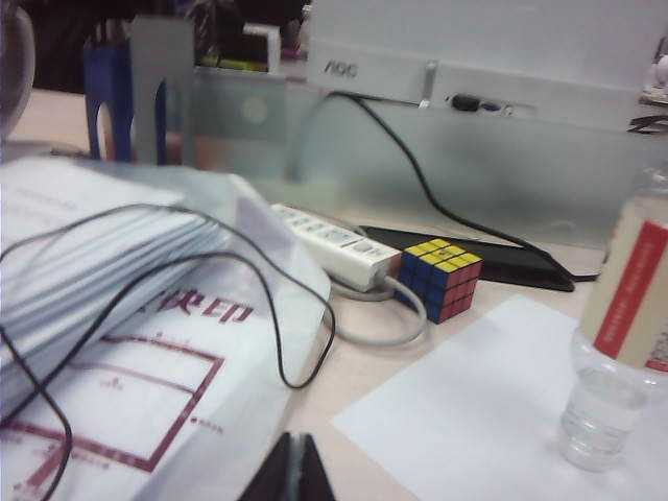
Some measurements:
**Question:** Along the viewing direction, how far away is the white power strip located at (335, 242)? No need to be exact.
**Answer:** 0.50 metres

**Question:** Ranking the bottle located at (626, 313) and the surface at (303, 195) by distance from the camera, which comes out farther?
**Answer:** the surface at (303, 195)

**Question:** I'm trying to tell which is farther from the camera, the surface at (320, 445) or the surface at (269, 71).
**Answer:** the surface at (269, 71)

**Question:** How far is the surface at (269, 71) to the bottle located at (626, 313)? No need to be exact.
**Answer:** 0.79 metres

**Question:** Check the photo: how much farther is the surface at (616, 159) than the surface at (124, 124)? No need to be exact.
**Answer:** 0.10 metres

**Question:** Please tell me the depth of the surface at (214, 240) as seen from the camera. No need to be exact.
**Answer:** 0.43 metres

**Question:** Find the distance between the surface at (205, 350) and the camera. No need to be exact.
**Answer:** 0.34 metres

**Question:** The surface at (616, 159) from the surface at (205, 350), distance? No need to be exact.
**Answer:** 0.58 metres

